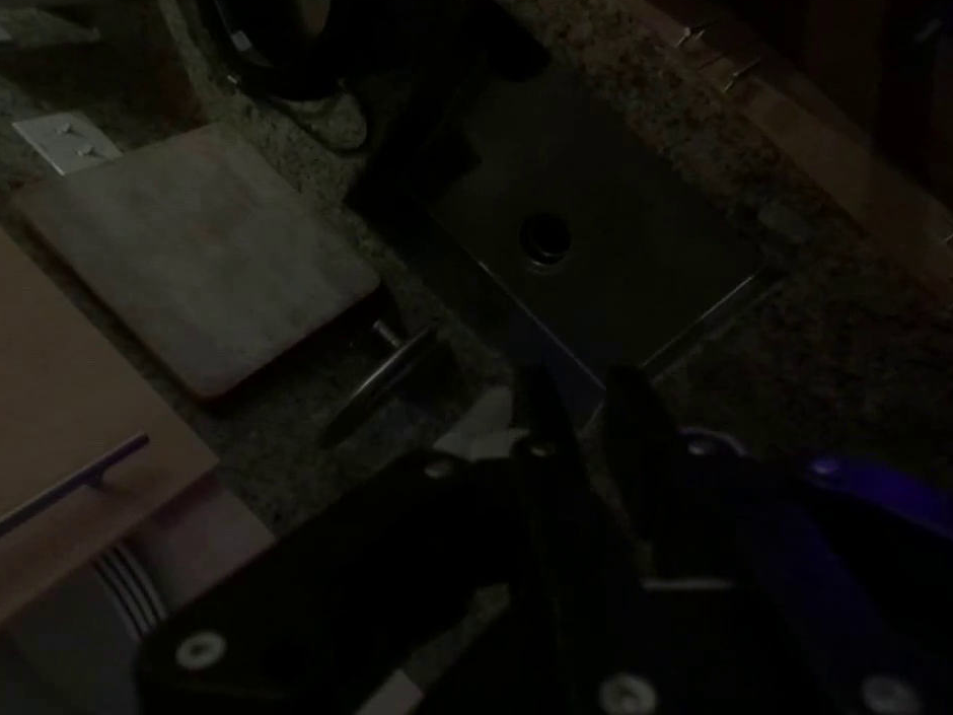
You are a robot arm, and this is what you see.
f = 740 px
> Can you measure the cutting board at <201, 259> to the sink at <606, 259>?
Best guess: 23.8 inches.
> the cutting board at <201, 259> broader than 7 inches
yes
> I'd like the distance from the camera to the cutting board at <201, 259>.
42.2 inches or so.
